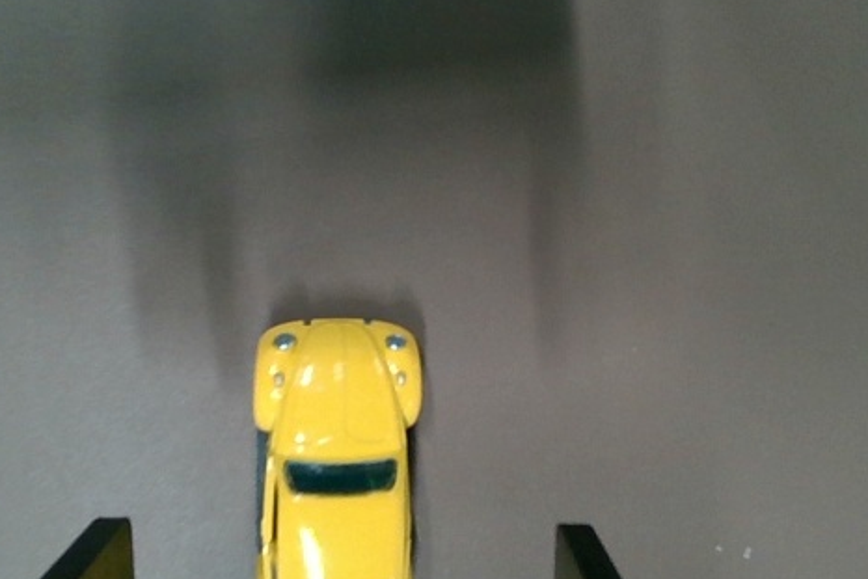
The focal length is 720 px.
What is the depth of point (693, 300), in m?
0.235
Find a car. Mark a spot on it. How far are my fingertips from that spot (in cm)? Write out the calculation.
Where the fingertips would meet: pixel (350, 539), depth ≈ 16.4 cm
Car: pixel (338, 386), depth ≈ 19.9 cm
Forward = object depth - fingertip depth = 19.9 - 16.4 = 3.5 cm
Right of the fingertips ≈ -0.6 cm
Down from the fingertips ≈ -3.0 cm
Total distance = √(forward² + right² + down²) = √(3.5² + (-0.6)² + (-3.0)²) = 4.6 cm
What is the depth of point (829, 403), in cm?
24.6
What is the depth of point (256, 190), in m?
0.212
